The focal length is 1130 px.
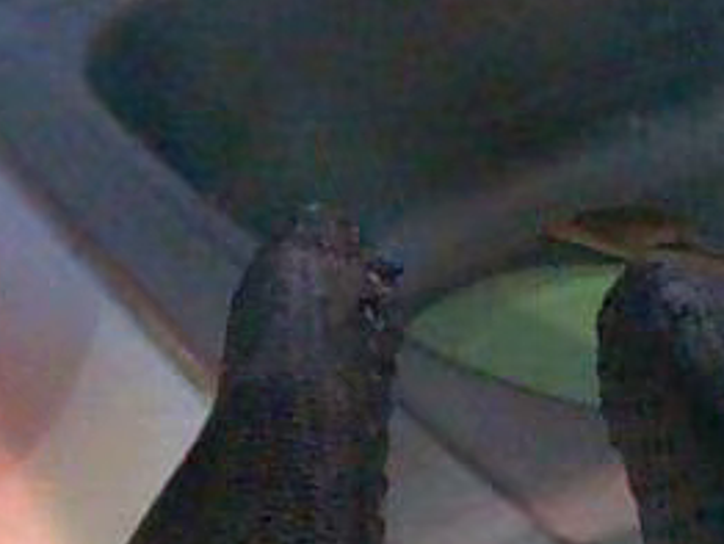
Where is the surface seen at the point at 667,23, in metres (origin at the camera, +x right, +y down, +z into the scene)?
(0.155, -0.125, 0.553)

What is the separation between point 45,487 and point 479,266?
1.051ft

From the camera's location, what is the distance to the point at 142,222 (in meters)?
0.25

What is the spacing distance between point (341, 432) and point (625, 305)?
0.099 ft

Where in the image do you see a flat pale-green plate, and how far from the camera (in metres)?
[526,329], 0.445 metres

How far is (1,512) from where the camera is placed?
0.614ft

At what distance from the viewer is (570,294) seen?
1.540ft

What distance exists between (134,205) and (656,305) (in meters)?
0.19

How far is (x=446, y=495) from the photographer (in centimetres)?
16.8

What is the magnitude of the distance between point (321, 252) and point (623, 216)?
1.489ft

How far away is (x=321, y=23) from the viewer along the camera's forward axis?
0.45m

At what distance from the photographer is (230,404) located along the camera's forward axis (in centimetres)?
7.7

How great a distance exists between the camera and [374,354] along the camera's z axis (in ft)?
0.29

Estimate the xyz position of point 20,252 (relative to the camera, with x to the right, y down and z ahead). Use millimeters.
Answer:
(-75, -4, 251)

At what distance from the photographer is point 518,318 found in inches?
17.86
